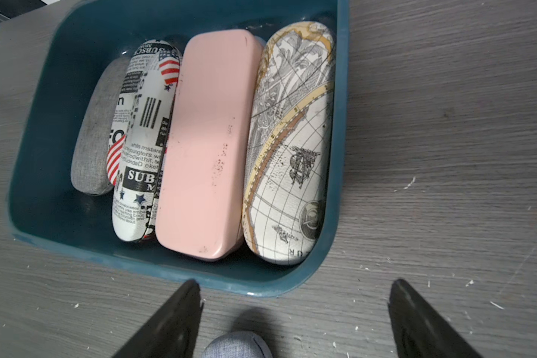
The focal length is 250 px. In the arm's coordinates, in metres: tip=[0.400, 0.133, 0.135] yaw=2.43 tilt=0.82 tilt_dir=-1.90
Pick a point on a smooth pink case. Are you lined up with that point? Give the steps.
Smooth pink case: at (202, 154)
Spot straight below the gripper: (355, 257)
Offset right in the image ≈ -0.096 m
Offset up in the image ≈ 0.069 m
Image right, in the arm's axes = (cos(yaw), sin(yaw)) = (cos(2.43), sin(2.43)) = (-0.757, 0.653)
Image up, in the arm's axes = (-sin(yaw), cos(yaw)) = (-0.653, -0.757)
Move = offset right × image right + offset up × image up = -0.096 × (-0.757, 0.653) + 0.069 × (-0.653, -0.757) = (0.028, -0.115) m
Goal = tip + move = (0.400, 0.133) + (0.028, -0.115) = (0.428, 0.018) m
Length of the move = √(0.028² + (-0.115)²) = 0.118 m
Lined up (within 0.02 m)? 0.118 ≥ 0.02, so no
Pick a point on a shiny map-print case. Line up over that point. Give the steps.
Shiny map-print case: at (291, 139)
Spot straight below the gripper: (355, 257)
Offset right in the image ≈ -0.024 m
Offset up in the image ≈ 0.072 m
Image right, in the arm's axes = (cos(yaw), sin(yaw)) = (cos(2.43), sin(2.43)) = (-0.757, 0.653)
Image up, in the arm's axes = (-sin(yaw), cos(yaw)) = (-0.653, -0.757)
Move = offset right × image right + offset up × image up = -0.024 × (-0.757, 0.653) + 0.072 × (-0.653, -0.757) = (-0.029, -0.070) m
Goal = tip + move = (0.400, 0.133) + (-0.029, -0.070) = (0.371, 0.063) m
Length of the move = √((-0.029)² + (-0.070)²) = 0.076 m
Already lined up (within 0.02 m)? 0.076 ≥ 0.02, so no
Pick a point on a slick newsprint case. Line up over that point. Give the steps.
Slick newsprint case: at (144, 139)
Spot straight below the gripper: (355, 257)
Offset right in the image ≈ -0.149 m
Offset up in the image ≈ 0.084 m
Image right, in the arm's axes = (cos(yaw), sin(yaw)) = (cos(2.43), sin(2.43)) = (-0.757, 0.653)
Image up, in the arm's axes = (-sin(yaw), cos(yaw)) = (-0.653, -0.757)
Move = offset right × image right + offset up × image up = -0.149 × (-0.757, 0.653) + 0.084 × (-0.653, -0.757) = (0.058, -0.161) m
Goal = tip + move = (0.400, 0.133) + (0.058, -0.161) = (0.458, -0.028) m
Length of the move = √(0.058² + (-0.161)²) = 0.171 m
Already lined up (within 0.02 m)? 0.171 ≥ 0.02, so no
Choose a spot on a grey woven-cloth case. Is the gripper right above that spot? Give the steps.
Grey woven-cloth case: at (93, 139)
Spot straight below the gripper: (355, 257)
Offset right in the image ≈ -0.275 m
Offset up in the image ≈ 0.108 m
Image right, in the arm's axes = (cos(yaw), sin(yaw)) = (cos(2.43), sin(2.43)) = (-0.757, 0.653)
Image up, in the arm's axes = (-sin(yaw), cos(yaw)) = (-0.653, -0.757)
Move = offset right × image right + offset up × image up = -0.275 × (-0.757, 0.653) + 0.108 × (-0.653, -0.757) = (0.138, -0.261) m
Goal = tip + move = (0.400, 0.133) + (0.138, -0.261) = (0.538, -0.128) m
Length of the move = √(0.138² + (-0.261)²) = 0.295 m
Lined up (within 0.02 m)? 0.295 ≥ 0.02, so no
